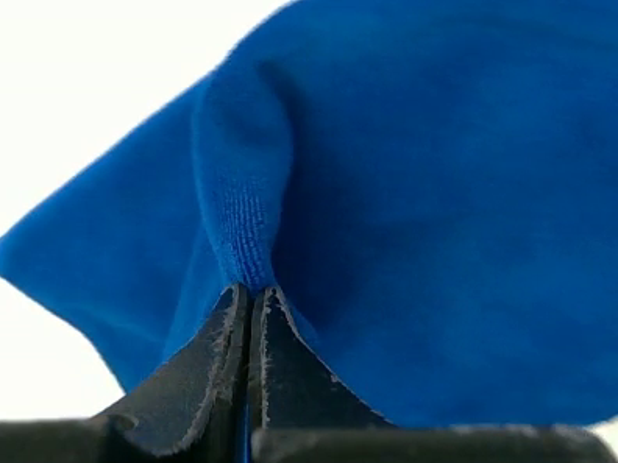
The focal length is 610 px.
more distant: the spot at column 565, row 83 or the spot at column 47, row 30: spot at column 47, row 30
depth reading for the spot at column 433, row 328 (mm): 193
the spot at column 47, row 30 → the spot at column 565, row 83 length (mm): 171
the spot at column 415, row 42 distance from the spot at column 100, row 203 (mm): 119
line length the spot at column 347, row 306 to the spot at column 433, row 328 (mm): 27
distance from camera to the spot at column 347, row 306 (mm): 194
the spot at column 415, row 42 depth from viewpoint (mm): 160
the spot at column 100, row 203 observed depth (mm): 208
